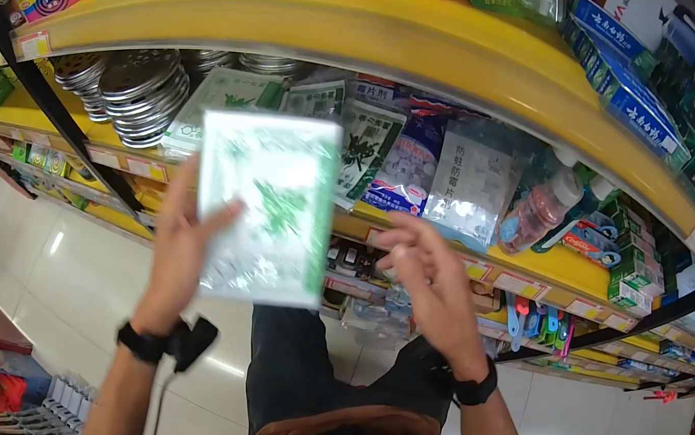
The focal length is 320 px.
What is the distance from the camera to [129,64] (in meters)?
0.360

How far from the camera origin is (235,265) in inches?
11.67

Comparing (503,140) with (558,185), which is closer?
(558,185)

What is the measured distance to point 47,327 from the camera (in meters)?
0.806

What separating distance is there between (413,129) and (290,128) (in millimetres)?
223

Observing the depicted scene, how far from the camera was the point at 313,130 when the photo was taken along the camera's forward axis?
0.972ft

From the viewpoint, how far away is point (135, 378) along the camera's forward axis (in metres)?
0.224

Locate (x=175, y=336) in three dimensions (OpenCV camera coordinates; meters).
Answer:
(-0.169, 0.121, 0.265)

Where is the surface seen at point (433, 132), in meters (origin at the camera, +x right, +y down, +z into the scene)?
(0.131, -0.124, 0.446)

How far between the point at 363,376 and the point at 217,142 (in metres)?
0.940

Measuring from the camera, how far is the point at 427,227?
30.8 cm

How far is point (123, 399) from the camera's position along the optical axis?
21.0 centimetres

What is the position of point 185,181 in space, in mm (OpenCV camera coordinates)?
(-151, -36, 268)

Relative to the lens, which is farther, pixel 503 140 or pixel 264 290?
pixel 503 140

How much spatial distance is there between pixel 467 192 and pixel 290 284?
271 mm

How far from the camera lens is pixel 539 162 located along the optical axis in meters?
0.380

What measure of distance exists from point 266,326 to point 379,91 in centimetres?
45.6

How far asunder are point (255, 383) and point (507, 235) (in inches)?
18.37

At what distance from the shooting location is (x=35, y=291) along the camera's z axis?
0.885 meters

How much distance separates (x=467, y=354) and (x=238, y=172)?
278 mm
